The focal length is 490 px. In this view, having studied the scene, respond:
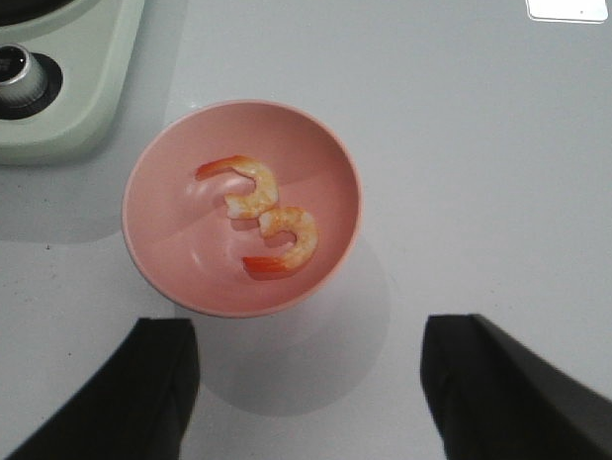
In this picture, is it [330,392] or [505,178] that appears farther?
[505,178]

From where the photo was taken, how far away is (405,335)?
30.4 centimetres

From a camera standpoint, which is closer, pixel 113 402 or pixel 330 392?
pixel 113 402

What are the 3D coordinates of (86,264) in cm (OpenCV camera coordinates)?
(-14.4, 2.3, 32.1)

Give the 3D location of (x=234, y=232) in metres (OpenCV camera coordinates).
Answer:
(-0.047, 0.002, 0.321)

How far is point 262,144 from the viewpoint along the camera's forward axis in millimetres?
321

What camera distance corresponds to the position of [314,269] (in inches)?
11.28

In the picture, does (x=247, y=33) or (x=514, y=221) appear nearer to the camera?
(x=514, y=221)

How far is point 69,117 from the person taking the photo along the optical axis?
292mm

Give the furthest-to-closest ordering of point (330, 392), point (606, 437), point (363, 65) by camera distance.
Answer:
point (363, 65) → point (330, 392) → point (606, 437)

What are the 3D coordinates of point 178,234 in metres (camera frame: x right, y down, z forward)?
(-0.081, 0.003, 0.308)

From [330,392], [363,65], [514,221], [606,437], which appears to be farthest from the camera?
[363,65]

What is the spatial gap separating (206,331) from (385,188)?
0.507 ft

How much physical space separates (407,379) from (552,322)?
98 mm

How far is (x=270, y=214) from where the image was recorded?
318 mm

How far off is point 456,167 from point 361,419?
18.3 cm

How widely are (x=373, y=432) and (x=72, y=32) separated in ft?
1.029

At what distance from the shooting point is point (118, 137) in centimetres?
35.7

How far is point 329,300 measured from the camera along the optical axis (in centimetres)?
31.3

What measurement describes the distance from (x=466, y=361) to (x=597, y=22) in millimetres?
420

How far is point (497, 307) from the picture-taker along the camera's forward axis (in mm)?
311

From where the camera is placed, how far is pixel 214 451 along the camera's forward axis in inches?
10.99

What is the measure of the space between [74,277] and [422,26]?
32.6cm
